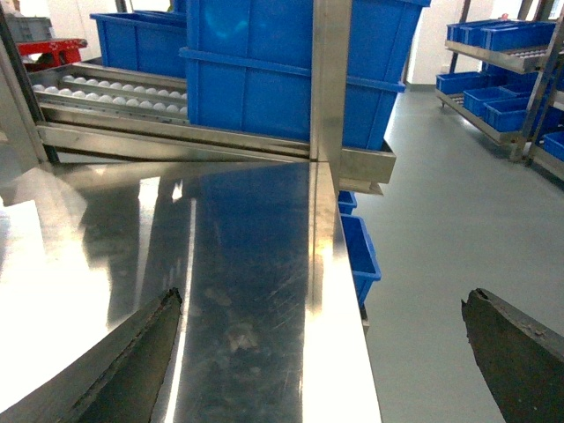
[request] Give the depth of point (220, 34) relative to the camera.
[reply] 717 mm
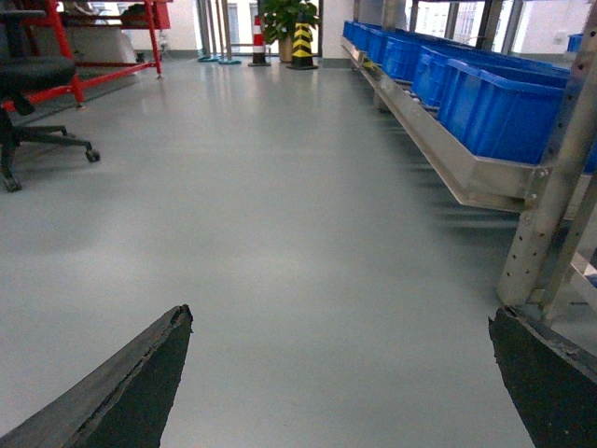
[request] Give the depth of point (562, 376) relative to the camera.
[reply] 74 mm
